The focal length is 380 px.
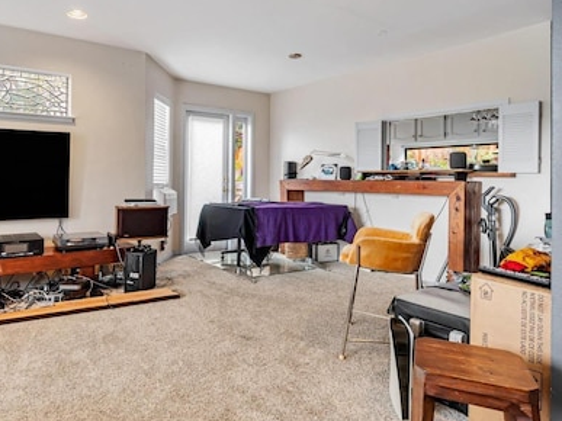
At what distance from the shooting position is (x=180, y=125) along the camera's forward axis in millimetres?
5124

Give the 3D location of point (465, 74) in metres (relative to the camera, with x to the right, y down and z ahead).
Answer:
(1.80, -1.39, 4.17)

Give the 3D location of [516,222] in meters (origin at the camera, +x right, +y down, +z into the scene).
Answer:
(2.08, 0.09, 3.94)

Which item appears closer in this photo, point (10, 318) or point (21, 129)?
point (10, 318)

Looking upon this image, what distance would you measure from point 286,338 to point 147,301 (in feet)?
4.11

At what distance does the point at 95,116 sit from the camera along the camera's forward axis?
3579 mm

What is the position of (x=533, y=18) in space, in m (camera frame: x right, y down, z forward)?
(2.04, -1.62, 3.50)

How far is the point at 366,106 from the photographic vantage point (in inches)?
197

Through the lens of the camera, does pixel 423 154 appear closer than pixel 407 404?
No

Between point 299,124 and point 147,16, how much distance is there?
3.12 meters

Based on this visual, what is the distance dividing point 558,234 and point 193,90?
473 centimetres

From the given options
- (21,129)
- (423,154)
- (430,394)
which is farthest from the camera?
(423,154)

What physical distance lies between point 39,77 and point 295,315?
319 centimetres

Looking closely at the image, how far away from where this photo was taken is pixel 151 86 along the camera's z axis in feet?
13.7

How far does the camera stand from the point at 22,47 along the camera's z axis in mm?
3117

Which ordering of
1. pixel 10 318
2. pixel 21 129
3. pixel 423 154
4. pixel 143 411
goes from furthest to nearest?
pixel 423 154 → pixel 21 129 → pixel 10 318 → pixel 143 411

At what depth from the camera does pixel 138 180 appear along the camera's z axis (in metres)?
3.95

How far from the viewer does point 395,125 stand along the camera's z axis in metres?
4.85

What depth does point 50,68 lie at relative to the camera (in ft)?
10.8

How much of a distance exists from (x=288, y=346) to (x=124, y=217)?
185 centimetres

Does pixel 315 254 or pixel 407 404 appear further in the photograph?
pixel 315 254

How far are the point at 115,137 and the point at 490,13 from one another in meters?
3.53

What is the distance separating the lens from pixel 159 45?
375 centimetres
